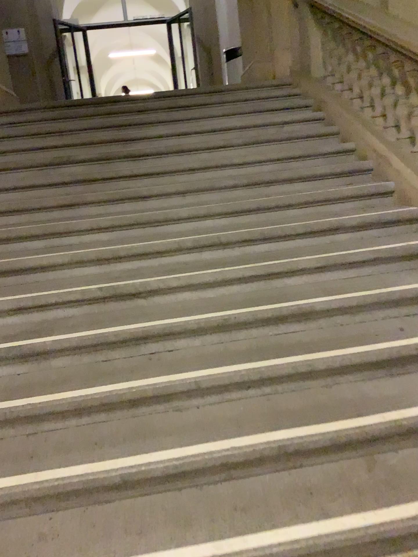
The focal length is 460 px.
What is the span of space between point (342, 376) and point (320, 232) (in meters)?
1.13

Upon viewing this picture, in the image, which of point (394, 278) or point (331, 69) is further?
point (331, 69)

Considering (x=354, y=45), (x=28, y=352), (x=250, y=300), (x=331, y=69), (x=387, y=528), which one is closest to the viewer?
(x=387, y=528)

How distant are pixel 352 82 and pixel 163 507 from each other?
12.0 feet

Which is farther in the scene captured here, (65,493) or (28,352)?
(28,352)

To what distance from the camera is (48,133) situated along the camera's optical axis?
14.4ft

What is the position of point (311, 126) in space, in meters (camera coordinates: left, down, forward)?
(-0.92, -1.30, 4.13)

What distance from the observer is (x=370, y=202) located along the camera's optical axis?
10.4 ft

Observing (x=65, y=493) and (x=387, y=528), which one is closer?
(x=387, y=528)

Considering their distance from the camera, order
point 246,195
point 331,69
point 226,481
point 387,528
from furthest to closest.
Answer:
point 331,69 → point 246,195 → point 226,481 → point 387,528

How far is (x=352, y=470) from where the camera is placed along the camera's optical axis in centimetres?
177

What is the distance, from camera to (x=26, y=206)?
3285mm

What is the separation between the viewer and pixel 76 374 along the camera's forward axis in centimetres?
213

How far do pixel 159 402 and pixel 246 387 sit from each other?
0.39 metres

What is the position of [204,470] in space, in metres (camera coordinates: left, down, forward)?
(0.01, 0.75, 1.76)

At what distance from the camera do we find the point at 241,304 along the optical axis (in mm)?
2479

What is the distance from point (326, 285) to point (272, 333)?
0.47 m

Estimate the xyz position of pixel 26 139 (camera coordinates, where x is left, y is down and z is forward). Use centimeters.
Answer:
(167, -122, 425)

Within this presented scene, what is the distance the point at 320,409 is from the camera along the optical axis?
1.96 metres

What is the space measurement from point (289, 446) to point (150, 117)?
3733 mm

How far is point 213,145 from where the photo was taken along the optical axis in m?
4.02

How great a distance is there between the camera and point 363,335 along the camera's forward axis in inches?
89.1

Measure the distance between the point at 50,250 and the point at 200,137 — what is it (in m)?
1.90
